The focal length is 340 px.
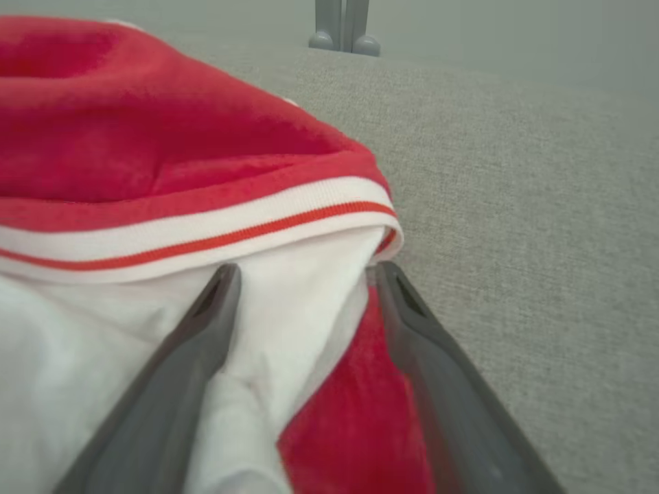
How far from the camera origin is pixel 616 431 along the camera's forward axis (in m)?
0.111

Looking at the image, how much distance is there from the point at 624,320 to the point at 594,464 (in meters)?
0.055

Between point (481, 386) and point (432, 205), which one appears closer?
point (481, 386)

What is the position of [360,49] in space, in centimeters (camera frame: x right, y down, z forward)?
(4.5, -29.5, 50.7)

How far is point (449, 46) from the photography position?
48.2 cm

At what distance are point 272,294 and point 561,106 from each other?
0.710ft

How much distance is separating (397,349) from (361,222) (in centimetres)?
4.1

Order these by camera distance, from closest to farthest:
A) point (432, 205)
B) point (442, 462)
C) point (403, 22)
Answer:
1. point (442, 462)
2. point (432, 205)
3. point (403, 22)

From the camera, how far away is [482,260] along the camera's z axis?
14.2 cm

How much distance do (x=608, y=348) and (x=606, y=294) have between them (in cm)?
2.2

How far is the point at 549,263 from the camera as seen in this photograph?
144 mm

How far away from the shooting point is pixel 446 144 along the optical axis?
0.182 m

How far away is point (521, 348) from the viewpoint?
0.404 ft

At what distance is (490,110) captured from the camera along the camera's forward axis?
205 mm

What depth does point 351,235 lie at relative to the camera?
0.114 m

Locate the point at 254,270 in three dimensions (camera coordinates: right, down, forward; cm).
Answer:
(-2.4, 0.8, 10.9)

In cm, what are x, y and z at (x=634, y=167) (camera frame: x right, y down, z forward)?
(15.5, -4.0, 18.2)

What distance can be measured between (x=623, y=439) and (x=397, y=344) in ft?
0.280

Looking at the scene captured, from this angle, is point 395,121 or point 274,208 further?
point 395,121

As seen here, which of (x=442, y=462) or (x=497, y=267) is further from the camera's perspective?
(x=497, y=267)

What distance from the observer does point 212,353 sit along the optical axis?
0.079 meters

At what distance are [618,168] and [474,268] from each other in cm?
11.0

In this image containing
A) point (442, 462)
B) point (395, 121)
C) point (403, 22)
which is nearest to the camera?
point (442, 462)
